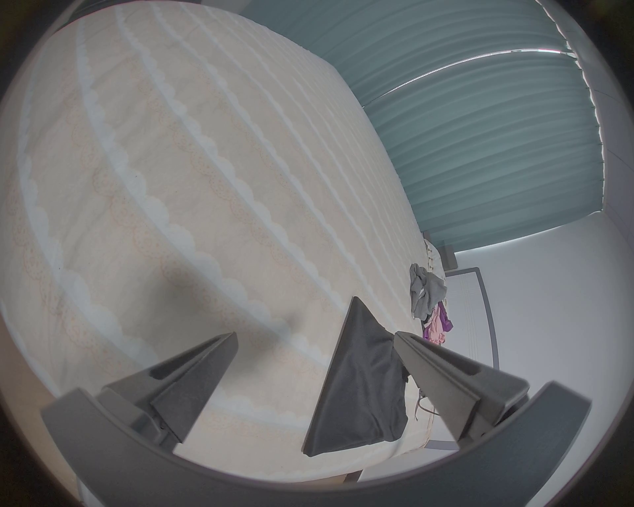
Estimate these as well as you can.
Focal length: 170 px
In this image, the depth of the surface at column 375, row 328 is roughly 27.0 cm.
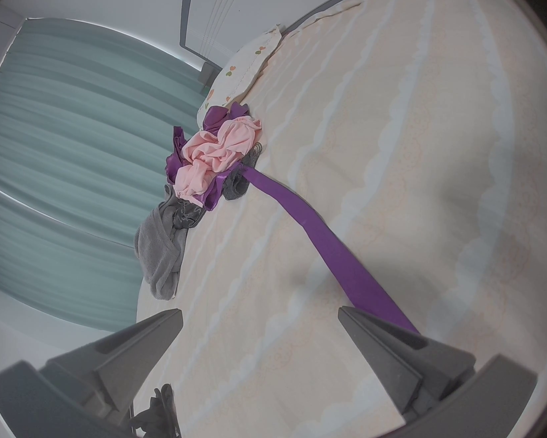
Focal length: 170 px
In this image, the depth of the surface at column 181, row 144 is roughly 31.1 cm.
